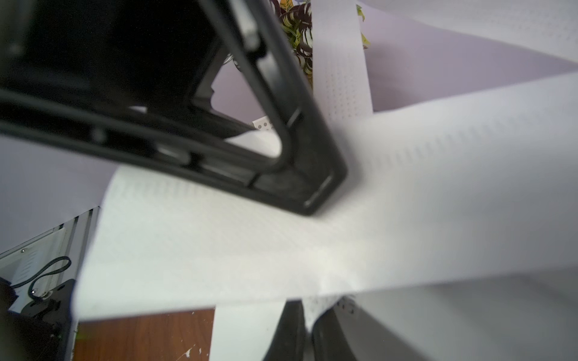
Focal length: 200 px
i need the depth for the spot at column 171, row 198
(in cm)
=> 6.5 centimetres or so.
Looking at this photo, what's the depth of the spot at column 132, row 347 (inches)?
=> The spot at column 132, row 347 sits about 10.6 inches away.
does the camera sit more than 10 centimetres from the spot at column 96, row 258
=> no
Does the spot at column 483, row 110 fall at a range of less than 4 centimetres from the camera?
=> no
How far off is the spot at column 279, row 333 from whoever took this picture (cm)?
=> The depth is 6.3 centimetres.
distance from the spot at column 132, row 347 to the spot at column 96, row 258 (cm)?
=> 32.2 centimetres or so.
